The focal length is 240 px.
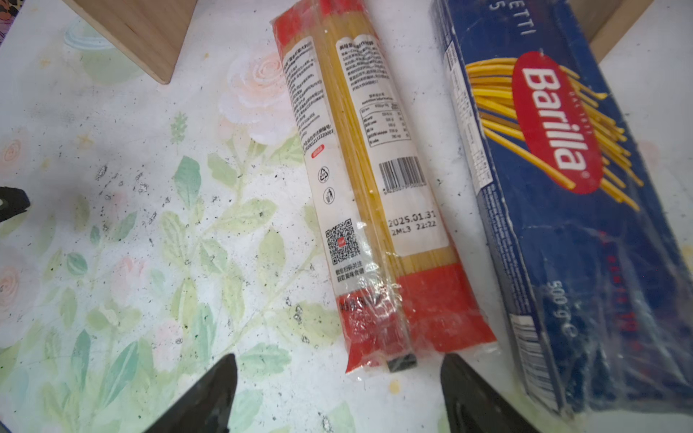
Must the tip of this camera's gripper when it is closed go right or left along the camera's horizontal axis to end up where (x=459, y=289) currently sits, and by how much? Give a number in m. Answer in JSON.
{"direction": "right", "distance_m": 0.068}

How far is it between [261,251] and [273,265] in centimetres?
1.6

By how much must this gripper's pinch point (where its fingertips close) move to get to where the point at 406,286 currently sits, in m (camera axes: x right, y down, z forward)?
(0.038, -0.020, 0.042)

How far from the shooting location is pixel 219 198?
222 millimetres

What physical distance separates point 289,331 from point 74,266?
0.25 m

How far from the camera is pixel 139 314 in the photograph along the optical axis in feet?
0.71

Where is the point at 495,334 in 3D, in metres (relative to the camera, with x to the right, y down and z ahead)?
(0.095, 0.060, 0.149)

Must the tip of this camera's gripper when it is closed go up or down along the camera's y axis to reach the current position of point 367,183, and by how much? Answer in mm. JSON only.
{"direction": "up", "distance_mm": 78}

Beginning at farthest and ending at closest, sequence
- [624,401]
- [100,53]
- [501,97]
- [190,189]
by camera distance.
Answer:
1. [100,53]
2. [190,189]
3. [501,97]
4. [624,401]

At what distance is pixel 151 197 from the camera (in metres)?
0.24

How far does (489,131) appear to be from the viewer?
0.458ft

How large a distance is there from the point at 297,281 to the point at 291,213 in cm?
5.2

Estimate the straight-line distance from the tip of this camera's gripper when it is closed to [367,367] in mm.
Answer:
66

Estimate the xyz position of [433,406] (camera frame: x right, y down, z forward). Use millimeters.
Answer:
(57, 102, 149)

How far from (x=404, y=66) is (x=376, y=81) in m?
0.05

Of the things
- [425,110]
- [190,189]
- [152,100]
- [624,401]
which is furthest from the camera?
[152,100]

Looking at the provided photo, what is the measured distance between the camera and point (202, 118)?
0.25 metres

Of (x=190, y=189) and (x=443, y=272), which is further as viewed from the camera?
(x=190, y=189)

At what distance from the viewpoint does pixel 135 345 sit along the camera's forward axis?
212 mm

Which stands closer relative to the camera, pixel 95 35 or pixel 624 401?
pixel 624 401

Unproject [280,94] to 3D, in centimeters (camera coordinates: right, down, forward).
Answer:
(-5.7, -12.0, 22.9)

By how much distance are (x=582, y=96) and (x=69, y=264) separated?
442 mm

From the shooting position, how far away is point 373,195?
152mm

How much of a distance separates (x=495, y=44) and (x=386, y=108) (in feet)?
0.23

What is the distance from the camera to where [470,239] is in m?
0.16

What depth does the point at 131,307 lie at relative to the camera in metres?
0.22

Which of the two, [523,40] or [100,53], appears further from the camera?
[100,53]
